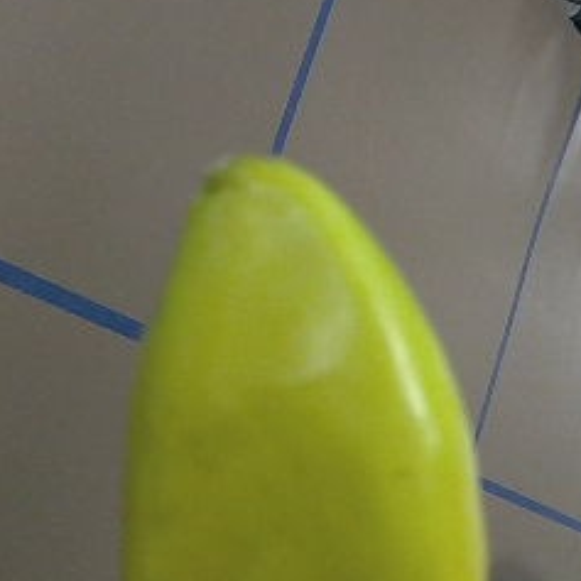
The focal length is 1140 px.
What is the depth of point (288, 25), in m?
0.672
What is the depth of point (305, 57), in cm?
69.0
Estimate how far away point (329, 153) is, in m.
0.726
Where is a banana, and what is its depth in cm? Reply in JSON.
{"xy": [305, 557], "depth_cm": 13.0}
